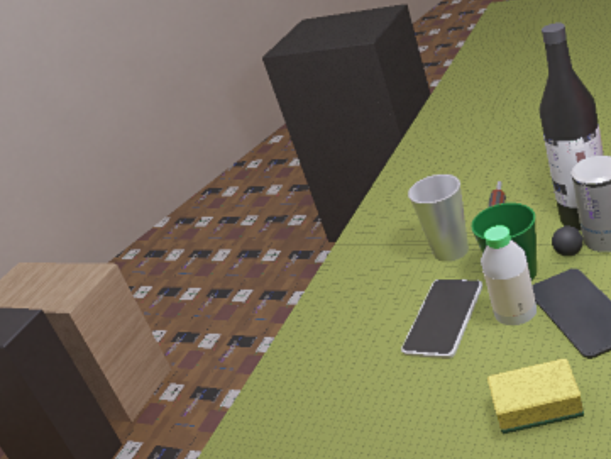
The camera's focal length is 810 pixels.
**Question:** i need the depth for the ball at (567, 241)
Measure in meters.
**Answer:** 1.092

**Question:** Which sits closer to the camera, the surface at (26, 424) or the bottle at (566, 122), in this frame?
**Answer:** bottle at (566, 122)

**Question:** I want to know how far the ball at (567, 241) is from the bottle at (566, 122). Measure in meters.
**Answer:** 0.162

**Question:** So how far is the surface at (574, 305) from the surface at (26, 424)? Measure in meters.
**Answer:** 1.621

**Question:** hey which is further back, the surface at (349, 158) or the surface at (517, 241)
**Answer:** surface at (349, 158)

**Question:** please estimate depth for the surface at (550, 217)
Measure in meters.
**Answer:** 1.208

**Question:** Tell me the distance from the camera to the surface at (574, 305). Measure in meters.
**Answer:** 1.022

**Question:** distance the surface at (574, 195) and the surface at (550, 217)
Measure in meters.
**Answer:** 0.085

